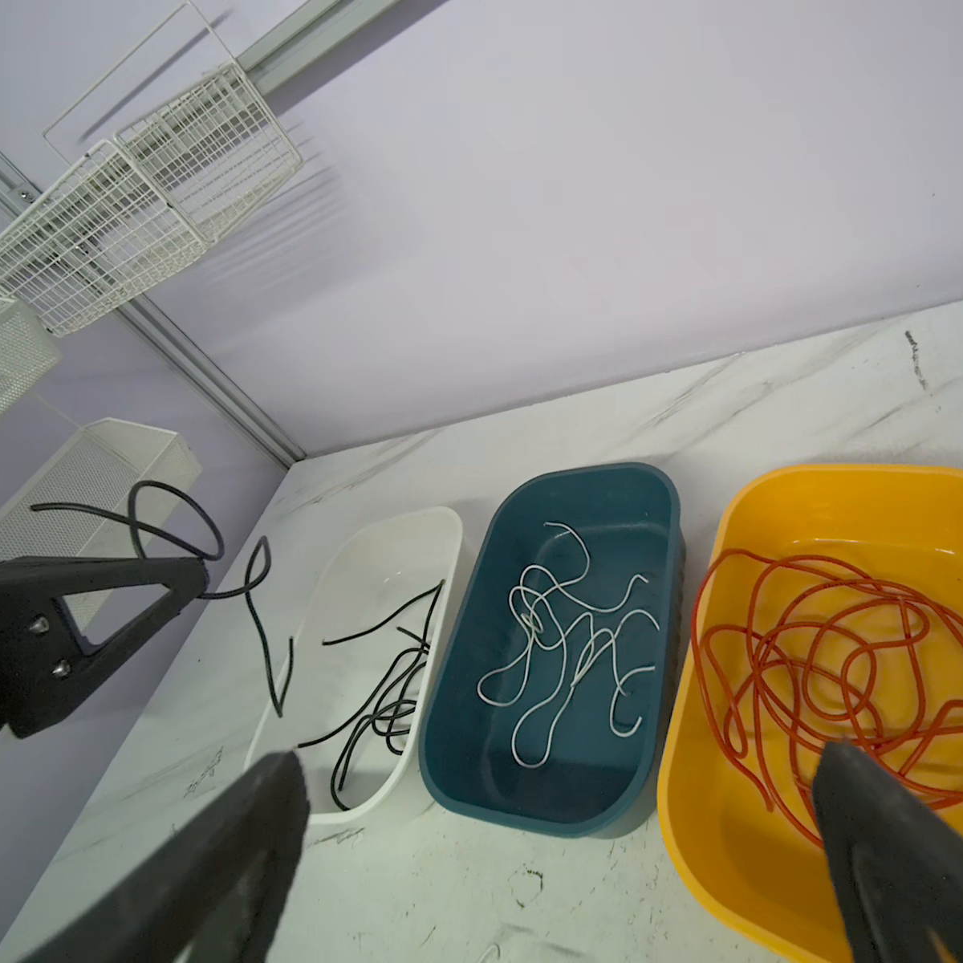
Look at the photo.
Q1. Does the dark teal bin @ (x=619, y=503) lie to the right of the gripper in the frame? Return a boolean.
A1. true

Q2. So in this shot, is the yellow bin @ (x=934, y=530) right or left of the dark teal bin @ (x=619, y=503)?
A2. right

